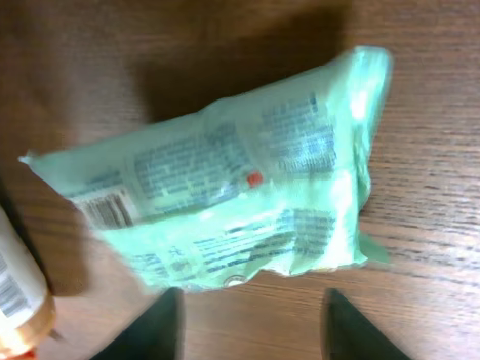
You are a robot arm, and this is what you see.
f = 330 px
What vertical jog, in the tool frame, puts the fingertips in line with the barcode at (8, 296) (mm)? 59 millimeters down
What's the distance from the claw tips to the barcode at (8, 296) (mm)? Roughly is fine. ~158 millimeters
